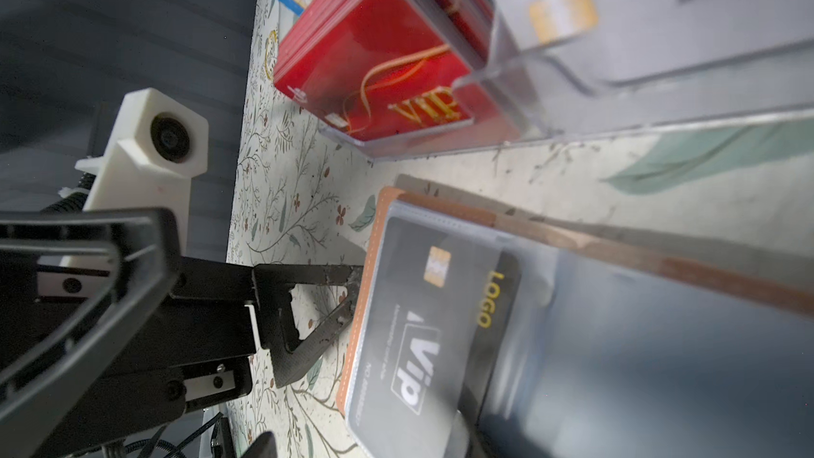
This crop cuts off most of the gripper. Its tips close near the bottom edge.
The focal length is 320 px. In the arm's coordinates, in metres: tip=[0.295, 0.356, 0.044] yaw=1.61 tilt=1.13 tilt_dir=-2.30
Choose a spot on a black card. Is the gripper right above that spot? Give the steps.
Black card: at (429, 344)
Going straight down, the gripper lands at: (425, 438)
Gap right in the picture ≈ 0.004 m
Gap up in the picture ≈ 0.028 m
Picture right, in the arm's axes = (cos(yaw), sin(yaw)) = (cos(1.61), sin(1.61)) = (-0.039, 0.999)
Picture up, in the arm's axes = (-sin(yaw), cos(yaw)) = (-0.999, -0.039)
Move = gap right · picture right + gap up · picture up = 0.004 · (-0.039, 0.999) + 0.028 · (-0.999, -0.039) = (-0.028, 0.003) m
Target = tip + move = (0.295, 0.356) + (-0.028, 0.003) = (0.267, 0.359) m
Distance to move = √((-0.028)² + 0.003²) = 0.028 m
Lined up (within 0.02 m)? 0.028 ≥ 0.02, so no
